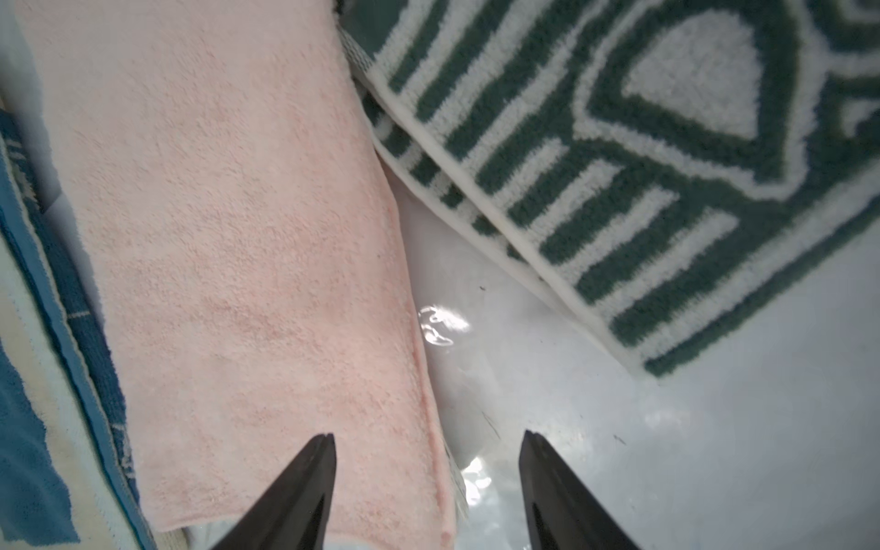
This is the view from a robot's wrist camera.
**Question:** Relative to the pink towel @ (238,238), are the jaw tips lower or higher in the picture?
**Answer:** lower

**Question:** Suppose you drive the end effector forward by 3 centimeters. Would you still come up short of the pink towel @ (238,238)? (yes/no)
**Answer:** yes

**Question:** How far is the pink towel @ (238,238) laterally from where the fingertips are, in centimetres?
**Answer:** left by 9.2

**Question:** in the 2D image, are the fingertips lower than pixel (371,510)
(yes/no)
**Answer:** no

